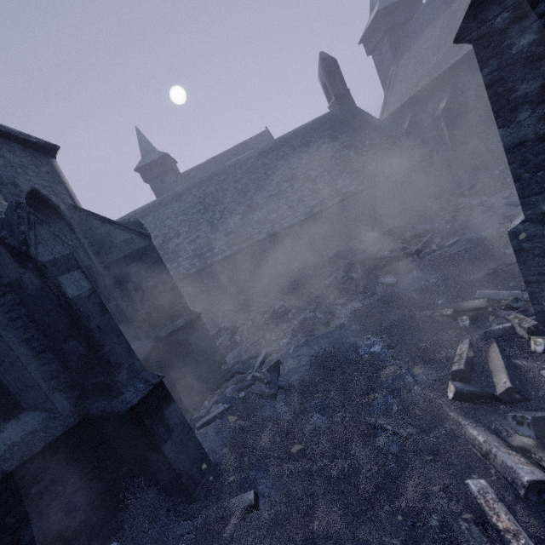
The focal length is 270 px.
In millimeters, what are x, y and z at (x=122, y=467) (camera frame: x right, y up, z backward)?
(-2525, -3283, -4578)

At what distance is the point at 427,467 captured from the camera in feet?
11.1

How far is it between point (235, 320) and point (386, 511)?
9795 mm

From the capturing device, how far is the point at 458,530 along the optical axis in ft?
8.95

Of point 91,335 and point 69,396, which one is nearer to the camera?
point 91,335

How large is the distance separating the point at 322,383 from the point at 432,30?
26.4 meters

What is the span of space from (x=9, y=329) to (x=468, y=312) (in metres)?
8.01

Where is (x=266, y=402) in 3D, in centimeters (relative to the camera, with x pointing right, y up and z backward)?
(-15, -308, -646)

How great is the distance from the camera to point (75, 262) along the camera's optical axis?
412 cm

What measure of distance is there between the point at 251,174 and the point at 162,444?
1904 cm

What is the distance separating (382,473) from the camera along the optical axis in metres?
3.58

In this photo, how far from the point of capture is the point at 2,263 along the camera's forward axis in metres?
3.97

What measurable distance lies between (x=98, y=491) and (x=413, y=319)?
6825mm

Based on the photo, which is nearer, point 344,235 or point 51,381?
point 51,381

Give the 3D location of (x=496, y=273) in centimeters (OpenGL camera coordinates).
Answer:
(538, -3, -653)

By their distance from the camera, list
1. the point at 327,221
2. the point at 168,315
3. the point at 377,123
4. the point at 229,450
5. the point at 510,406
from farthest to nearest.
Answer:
the point at 377,123 > the point at 327,221 > the point at 168,315 > the point at 229,450 > the point at 510,406

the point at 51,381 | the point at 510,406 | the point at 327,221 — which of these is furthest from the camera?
the point at 327,221

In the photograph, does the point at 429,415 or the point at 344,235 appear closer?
the point at 429,415

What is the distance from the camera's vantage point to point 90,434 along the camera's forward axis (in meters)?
4.43

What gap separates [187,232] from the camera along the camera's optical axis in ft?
62.3

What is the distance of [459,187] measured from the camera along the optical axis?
16.6 meters

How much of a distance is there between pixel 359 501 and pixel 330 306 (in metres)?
6.42

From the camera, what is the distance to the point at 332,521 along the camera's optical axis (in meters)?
3.25
